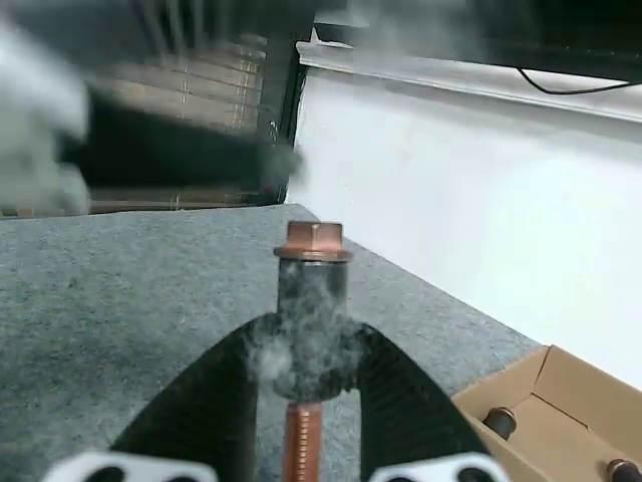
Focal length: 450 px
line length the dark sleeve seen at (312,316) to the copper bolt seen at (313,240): 1.9 cm
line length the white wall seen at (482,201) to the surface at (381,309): 17.5 cm
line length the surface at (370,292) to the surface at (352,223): 18.5 cm
